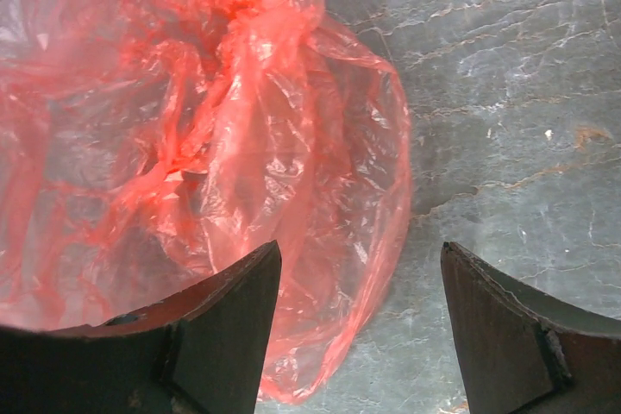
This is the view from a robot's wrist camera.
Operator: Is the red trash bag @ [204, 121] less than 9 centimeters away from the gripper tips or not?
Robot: no
